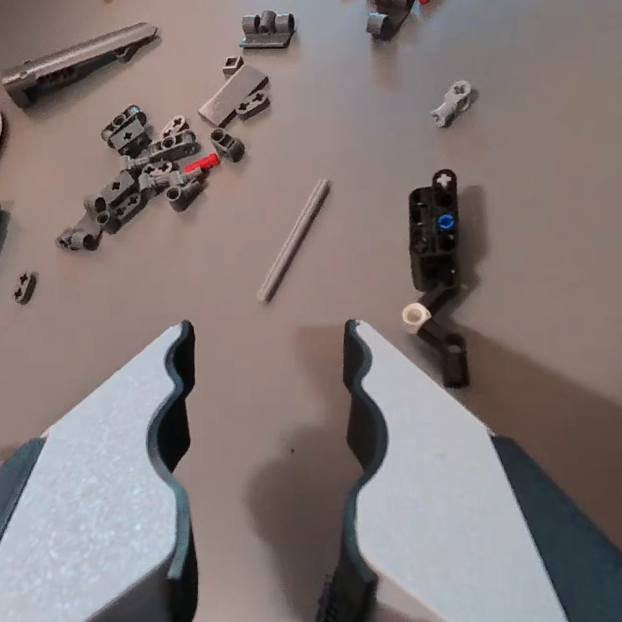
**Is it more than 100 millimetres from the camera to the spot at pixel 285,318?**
Yes

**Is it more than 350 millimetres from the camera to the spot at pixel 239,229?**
No

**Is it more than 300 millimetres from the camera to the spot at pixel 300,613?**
No

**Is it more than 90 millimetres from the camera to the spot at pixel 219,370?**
Yes

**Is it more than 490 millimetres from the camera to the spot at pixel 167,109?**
No

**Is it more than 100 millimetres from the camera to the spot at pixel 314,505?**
Yes

